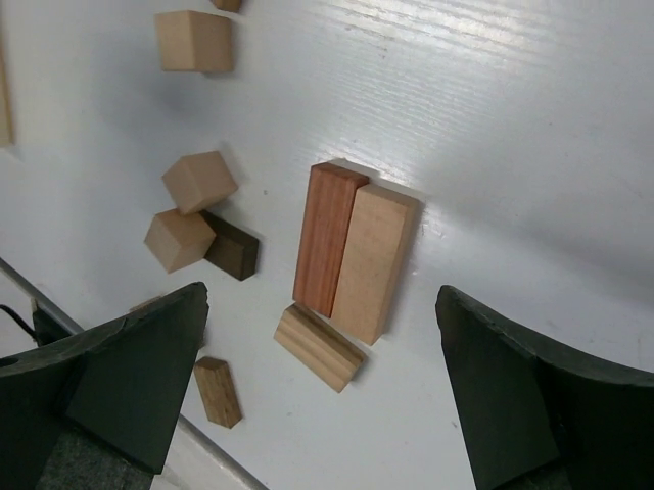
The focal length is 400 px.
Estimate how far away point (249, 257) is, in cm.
27.5
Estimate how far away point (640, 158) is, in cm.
15.3
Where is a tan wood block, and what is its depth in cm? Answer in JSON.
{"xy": [380, 232], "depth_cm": 20.7}
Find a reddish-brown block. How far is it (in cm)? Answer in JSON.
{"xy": [334, 184], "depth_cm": 21.3}
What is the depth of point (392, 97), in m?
0.197
